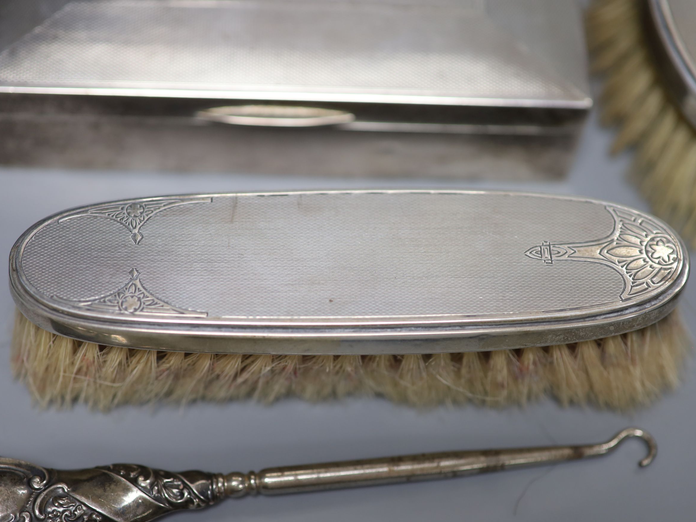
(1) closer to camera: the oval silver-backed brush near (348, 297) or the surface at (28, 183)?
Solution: the oval silver-backed brush near (348, 297)
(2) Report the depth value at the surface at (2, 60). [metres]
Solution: about 0.323 metres
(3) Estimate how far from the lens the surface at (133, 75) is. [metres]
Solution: about 0.324 metres
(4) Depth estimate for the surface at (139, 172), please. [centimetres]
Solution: about 34.8 centimetres
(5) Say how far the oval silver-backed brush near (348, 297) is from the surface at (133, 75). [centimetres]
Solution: about 9.9 centimetres
